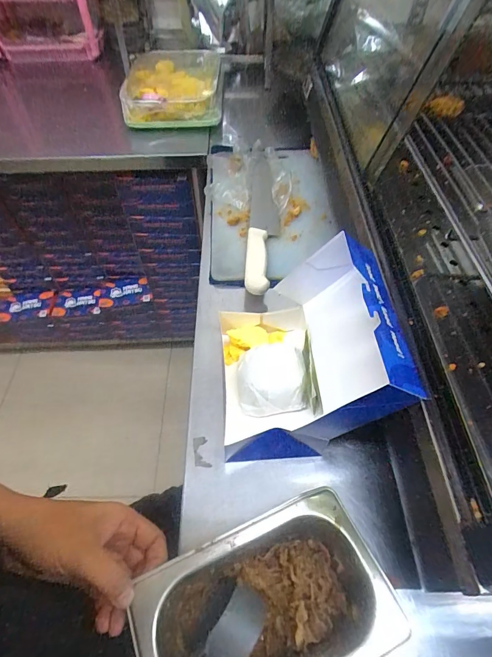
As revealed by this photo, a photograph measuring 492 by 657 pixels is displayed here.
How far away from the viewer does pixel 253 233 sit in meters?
0.593

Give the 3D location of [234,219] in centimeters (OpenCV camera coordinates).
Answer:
(-2.0, -18.8, 63.4)

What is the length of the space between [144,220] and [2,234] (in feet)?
1.629

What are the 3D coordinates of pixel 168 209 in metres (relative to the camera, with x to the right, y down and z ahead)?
(-0.198, -0.304, 0.947)

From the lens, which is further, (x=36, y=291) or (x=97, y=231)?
(x=36, y=291)

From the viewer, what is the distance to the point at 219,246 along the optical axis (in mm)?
617

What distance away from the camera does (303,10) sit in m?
0.781

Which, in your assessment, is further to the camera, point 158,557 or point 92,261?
point 92,261

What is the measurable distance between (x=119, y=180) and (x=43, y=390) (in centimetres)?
103.5

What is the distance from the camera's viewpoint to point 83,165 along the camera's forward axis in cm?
82.5

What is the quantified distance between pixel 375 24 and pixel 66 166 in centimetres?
79.2

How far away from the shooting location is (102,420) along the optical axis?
148.6 cm

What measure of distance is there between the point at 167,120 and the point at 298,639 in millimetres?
909

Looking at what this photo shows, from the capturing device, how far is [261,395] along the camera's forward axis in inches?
16.44

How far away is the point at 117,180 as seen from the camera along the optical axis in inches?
34.23

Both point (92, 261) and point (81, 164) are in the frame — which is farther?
point (92, 261)

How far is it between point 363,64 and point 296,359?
35.73 inches

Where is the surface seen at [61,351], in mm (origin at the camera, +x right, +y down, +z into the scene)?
(-758, 96, 1518)

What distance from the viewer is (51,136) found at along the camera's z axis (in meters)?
1.471

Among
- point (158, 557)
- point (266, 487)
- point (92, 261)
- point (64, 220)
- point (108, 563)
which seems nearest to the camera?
point (108, 563)

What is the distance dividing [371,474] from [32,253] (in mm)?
1217

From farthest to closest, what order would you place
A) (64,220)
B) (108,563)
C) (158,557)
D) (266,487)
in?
1. (64,220)
2. (266,487)
3. (158,557)
4. (108,563)

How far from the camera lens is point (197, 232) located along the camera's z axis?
3.287ft
